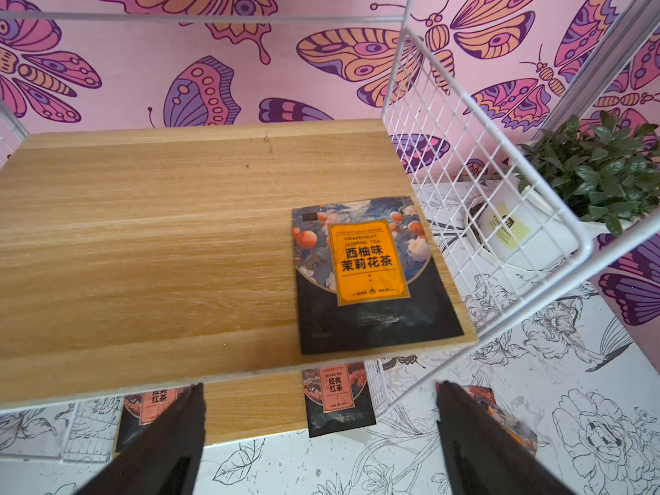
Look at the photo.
Does the orange-label tea bag at pixel 371,265 sit beyond the 7.1 cm mark from the camera?
yes
Does the camera see point 378,338 from a shorter distance than the green plant at pixel 602,172?
yes
Guess how far point 228,402 is from the lens.
32.8 cm
